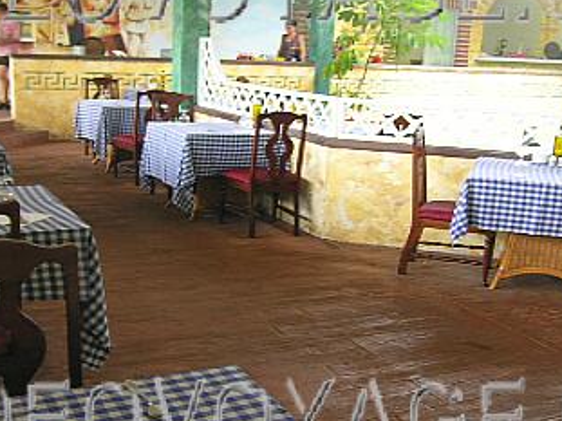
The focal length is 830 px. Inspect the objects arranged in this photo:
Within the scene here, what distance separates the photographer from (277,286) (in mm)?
5236

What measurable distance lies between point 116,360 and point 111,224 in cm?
288

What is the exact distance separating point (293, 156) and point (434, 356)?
3097mm

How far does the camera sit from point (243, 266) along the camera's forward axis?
5.66 m

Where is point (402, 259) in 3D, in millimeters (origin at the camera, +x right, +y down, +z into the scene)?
(824, 332, 5627)

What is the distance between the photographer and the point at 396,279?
551 cm

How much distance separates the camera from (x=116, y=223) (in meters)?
6.76

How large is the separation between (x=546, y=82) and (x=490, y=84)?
1152 millimetres

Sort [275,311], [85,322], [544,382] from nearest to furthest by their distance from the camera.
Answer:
[85,322] → [544,382] → [275,311]

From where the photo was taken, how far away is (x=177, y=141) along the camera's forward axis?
268 inches

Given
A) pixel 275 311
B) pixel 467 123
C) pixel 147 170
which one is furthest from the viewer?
pixel 147 170

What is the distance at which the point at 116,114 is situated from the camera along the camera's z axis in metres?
8.90

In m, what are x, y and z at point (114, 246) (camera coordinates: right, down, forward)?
(-1.20, 0.26, 6.03)

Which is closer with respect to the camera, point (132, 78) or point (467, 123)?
point (467, 123)

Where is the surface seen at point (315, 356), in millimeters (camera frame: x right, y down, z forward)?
(170, 723, 4084)

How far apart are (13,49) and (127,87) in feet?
6.42

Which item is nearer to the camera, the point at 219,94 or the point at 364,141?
the point at 364,141

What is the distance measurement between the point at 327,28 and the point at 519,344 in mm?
8411

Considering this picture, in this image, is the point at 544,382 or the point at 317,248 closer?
the point at 544,382

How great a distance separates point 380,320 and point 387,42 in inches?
327

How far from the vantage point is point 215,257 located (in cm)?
586

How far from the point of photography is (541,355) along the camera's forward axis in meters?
4.26

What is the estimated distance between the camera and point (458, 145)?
6117mm
